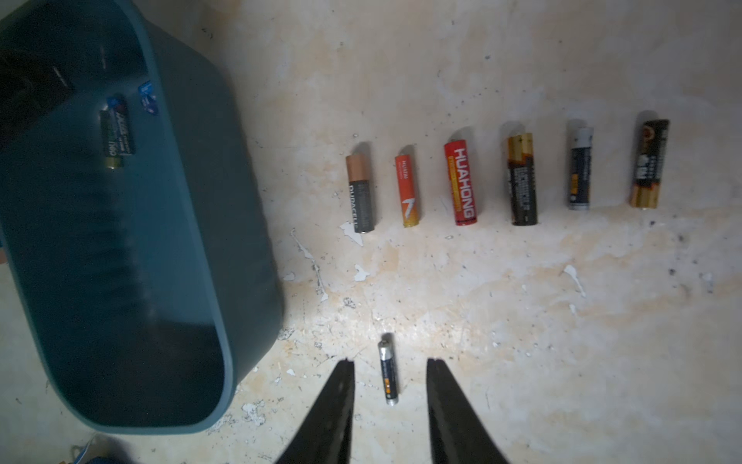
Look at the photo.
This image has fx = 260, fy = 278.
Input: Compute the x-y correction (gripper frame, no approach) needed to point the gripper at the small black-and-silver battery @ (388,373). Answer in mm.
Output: Right 2 mm / down 81 mm.
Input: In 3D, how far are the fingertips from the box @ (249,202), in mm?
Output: 148 mm.
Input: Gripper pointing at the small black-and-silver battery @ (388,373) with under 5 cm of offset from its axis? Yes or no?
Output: No.
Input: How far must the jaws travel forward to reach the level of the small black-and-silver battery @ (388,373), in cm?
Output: 6.0 cm.
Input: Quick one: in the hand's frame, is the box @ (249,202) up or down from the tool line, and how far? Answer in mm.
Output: Up 21 mm.
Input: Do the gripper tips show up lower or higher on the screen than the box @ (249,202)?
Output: Lower.
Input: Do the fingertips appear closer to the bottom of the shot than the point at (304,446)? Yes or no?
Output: No.
